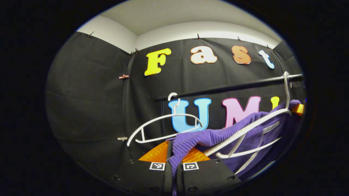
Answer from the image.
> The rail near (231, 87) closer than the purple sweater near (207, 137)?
no
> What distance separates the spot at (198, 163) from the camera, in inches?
2.6
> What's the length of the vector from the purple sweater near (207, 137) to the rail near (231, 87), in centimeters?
14.4
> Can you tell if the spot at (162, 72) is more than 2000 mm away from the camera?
no
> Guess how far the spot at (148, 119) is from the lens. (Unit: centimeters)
74.0
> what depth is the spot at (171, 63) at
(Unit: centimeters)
74.5
